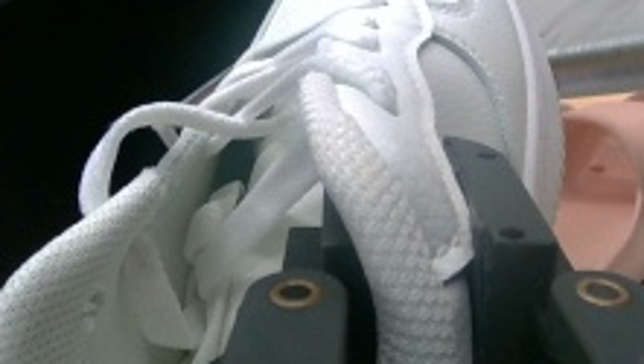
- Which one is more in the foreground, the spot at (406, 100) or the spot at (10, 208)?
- The spot at (406, 100).
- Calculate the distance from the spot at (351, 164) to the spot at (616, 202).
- 0.358 m.
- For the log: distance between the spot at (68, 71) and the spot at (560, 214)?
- 1.128 m.
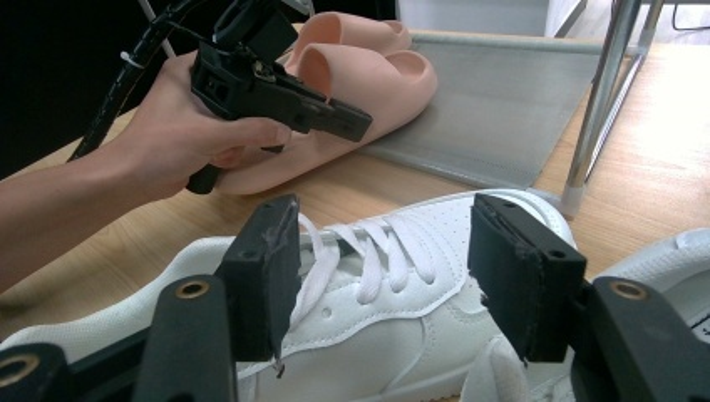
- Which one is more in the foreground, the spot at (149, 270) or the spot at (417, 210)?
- The spot at (417, 210).
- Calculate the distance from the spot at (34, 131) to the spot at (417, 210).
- 1.325 m.
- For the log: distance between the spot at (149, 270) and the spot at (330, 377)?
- 0.219 m.
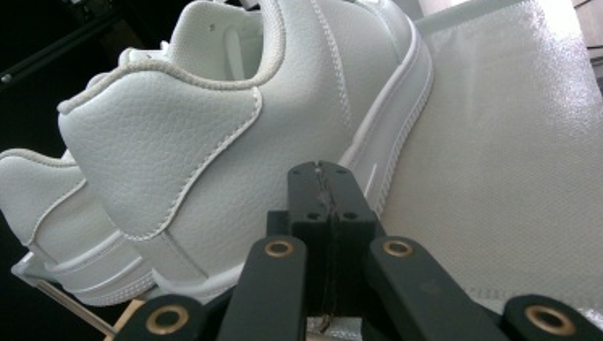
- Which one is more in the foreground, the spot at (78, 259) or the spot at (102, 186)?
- The spot at (102, 186).
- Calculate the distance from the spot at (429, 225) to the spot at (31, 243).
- 0.190 m.
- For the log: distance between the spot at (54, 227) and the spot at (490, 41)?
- 0.271 m.
